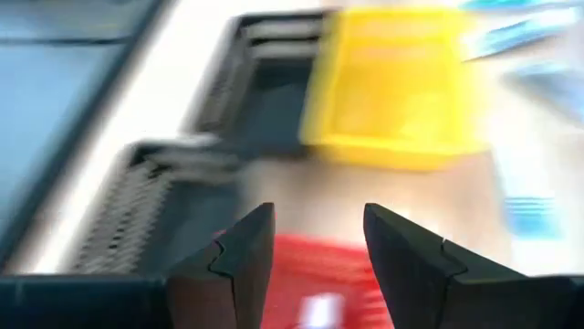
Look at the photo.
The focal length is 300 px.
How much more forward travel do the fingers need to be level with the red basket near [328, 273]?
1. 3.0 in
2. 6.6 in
1
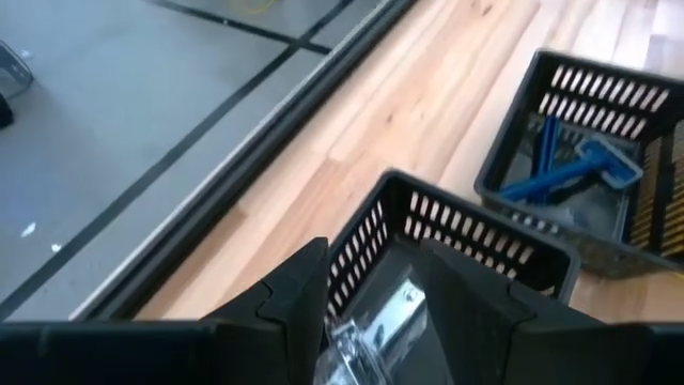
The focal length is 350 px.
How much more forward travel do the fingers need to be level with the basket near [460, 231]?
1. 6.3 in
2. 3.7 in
2
